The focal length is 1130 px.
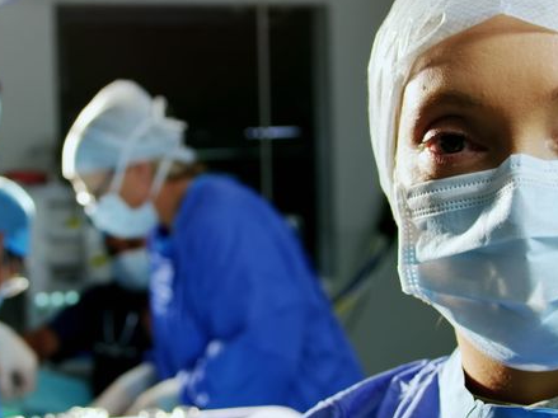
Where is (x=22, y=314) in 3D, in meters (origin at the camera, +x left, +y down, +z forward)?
(0.89, 0.37, 3.92)

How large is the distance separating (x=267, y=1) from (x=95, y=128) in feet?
5.83

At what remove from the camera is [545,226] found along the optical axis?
84cm

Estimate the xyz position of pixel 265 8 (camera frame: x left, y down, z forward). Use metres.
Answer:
(0.05, -0.78, 4.39)

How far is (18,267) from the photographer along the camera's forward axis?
2508 mm

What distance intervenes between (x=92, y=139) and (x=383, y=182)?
6.13ft

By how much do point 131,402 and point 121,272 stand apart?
1.90ft

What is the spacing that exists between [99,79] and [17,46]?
1.07 feet

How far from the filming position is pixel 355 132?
179 inches

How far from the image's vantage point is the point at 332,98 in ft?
14.8

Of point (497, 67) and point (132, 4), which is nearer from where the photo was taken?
point (497, 67)

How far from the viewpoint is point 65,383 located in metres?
3.27

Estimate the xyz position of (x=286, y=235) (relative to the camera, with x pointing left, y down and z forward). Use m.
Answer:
(-0.02, 0.06, 2.61)

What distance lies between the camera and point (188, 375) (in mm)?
2543

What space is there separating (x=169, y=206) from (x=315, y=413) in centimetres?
178

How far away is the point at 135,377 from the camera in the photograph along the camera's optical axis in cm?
293

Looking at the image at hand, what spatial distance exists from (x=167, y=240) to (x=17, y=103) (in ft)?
5.09

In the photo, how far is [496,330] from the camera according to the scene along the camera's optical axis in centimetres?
88

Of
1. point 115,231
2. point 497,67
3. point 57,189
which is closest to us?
point 497,67

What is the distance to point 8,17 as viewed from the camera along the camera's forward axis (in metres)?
4.03

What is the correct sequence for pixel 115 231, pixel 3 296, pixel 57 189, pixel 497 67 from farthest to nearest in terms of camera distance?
1. pixel 57 189
2. pixel 115 231
3. pixel 3 296
4. pixel 497 67

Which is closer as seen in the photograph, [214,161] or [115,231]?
[115,231]
